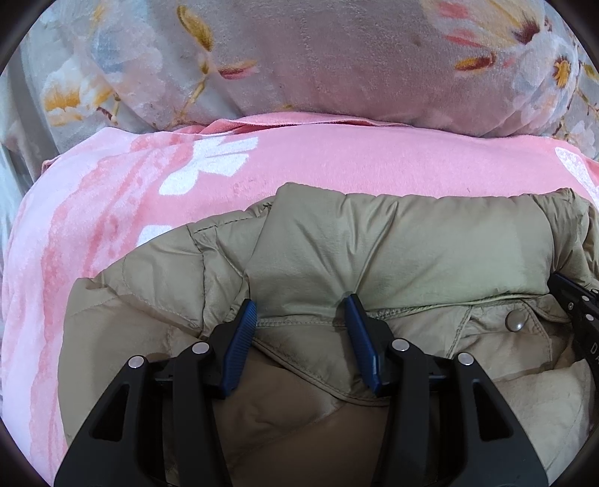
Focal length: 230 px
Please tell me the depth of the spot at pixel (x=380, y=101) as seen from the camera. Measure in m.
0.217 m
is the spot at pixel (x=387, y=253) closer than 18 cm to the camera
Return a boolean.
true
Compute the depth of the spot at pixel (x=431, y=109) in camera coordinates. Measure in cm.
20.8 cm
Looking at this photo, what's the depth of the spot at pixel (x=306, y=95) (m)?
0.225 m
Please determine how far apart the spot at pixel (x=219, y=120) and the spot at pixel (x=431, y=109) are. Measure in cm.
26.3 cm
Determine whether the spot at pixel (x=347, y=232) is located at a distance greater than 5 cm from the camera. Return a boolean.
true
